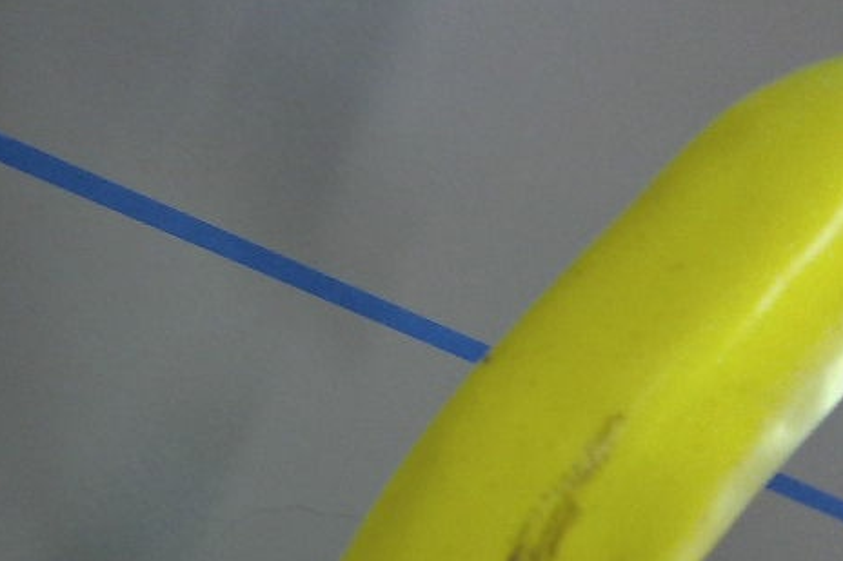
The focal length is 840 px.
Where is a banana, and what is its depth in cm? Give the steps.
Location: (595, 454)
Edge pixels: (498, 347), (726, 527)
Size in the image = √((726 - 498)² + (527 - 347)²) = 290 px
Real size ≈ 3.6 cm
Distance = focal length · real size / size in the image = 840 · 3.6 / 290 = 10.4 cm
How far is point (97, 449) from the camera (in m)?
0.349
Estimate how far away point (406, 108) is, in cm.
34.7
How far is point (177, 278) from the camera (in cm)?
34.2
